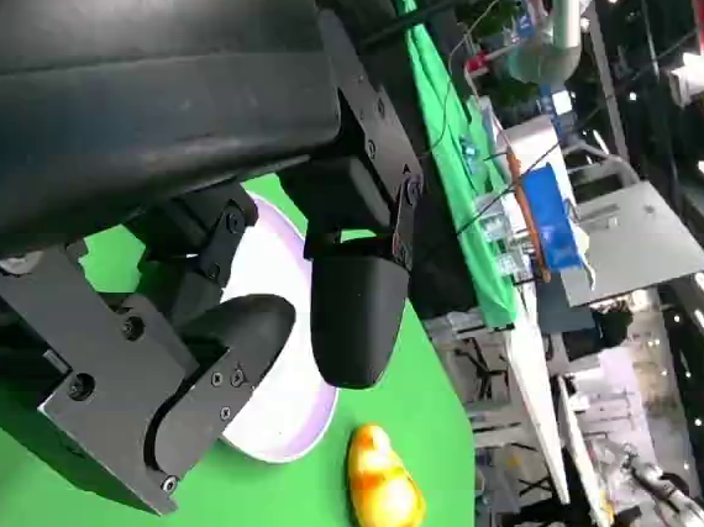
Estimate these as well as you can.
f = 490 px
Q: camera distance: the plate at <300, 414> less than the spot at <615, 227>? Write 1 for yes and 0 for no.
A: 1
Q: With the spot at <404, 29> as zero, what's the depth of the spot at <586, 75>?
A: The spot at <586, 75> sits 3.39 m further back.
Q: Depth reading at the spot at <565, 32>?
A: 1.44 m.
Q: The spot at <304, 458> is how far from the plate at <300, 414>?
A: That's roughly 0.03 m.
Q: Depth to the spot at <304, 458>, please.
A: I'd say 0.37 m.
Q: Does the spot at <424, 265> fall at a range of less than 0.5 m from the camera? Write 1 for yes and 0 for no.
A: 0
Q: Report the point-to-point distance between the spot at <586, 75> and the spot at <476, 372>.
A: I'd say 2.74 m.
